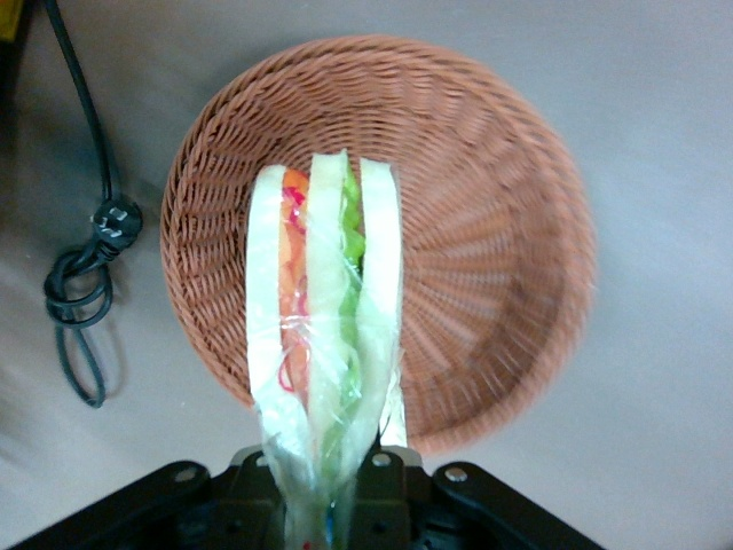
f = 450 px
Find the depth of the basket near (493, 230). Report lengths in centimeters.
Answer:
Approximately 31.0 cm
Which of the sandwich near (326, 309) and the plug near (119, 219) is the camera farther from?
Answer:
The plug
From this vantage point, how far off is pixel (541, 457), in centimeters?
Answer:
Approximately 38.0 cm
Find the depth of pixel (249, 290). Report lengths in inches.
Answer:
Approximately 4.9 in
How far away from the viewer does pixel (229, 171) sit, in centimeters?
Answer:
Approximately 31.9 cm
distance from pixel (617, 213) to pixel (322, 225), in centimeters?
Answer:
Approximately 25.7 cm
